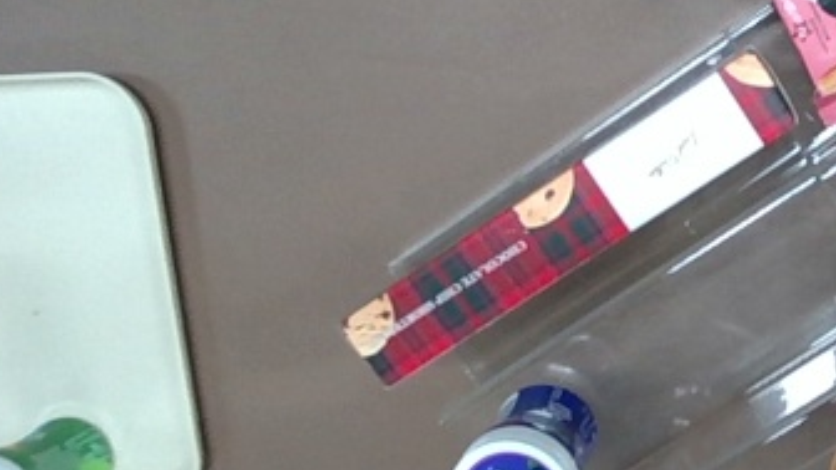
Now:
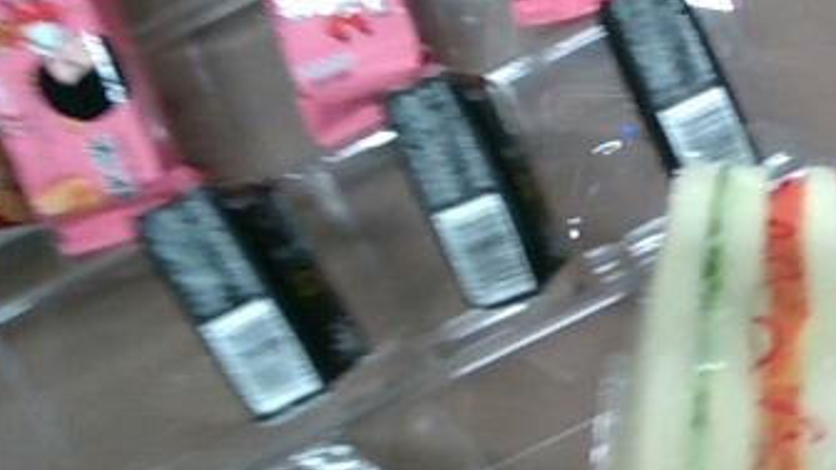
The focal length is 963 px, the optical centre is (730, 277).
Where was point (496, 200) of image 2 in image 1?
out of view
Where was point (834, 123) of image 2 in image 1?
out of view
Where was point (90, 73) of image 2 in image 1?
out of view
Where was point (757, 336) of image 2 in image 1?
out of view
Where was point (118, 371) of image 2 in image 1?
[814, 229]
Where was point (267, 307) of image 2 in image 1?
out of view
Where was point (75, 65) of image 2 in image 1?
out of view
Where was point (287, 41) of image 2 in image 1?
out of view
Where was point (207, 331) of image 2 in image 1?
out of view
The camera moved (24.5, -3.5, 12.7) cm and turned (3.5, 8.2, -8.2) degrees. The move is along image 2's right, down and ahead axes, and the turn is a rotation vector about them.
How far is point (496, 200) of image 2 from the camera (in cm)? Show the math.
Match in image 1: out of view, so can't triangulate
Depth ~ 29.0 cm
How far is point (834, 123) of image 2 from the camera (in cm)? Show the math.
Match in image 1: out of view, so can't triangulate
Depth ~ 43.9 cm
